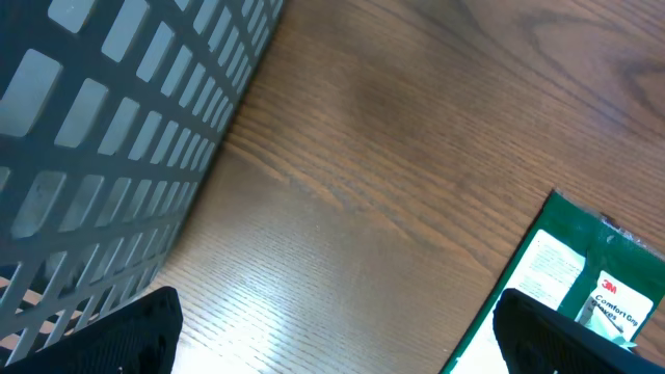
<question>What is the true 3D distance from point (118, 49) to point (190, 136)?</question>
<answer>3.9 inches</answer>
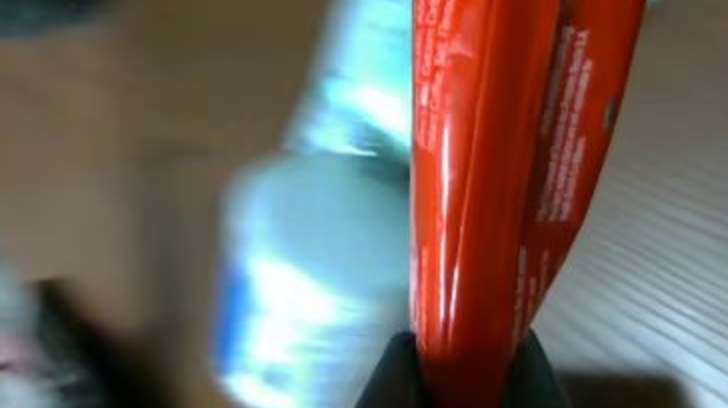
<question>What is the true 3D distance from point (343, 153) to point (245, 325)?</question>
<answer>3.8 inches</answer>
